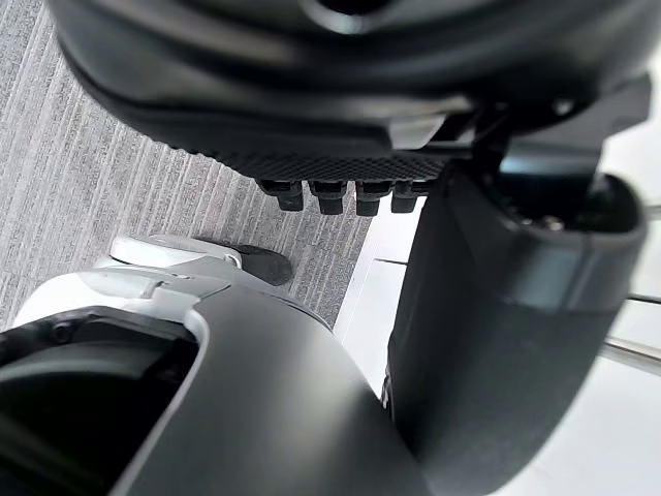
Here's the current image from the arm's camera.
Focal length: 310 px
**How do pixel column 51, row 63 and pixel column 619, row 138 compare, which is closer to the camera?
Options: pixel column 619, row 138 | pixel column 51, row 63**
pixel column 619, row 138

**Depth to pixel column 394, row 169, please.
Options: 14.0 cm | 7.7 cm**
7.7 cm

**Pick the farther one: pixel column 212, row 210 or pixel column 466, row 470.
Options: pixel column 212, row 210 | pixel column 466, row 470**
pixel column 212, row 210

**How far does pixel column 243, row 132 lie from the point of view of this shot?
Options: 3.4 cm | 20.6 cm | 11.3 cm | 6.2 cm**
6.2 cm

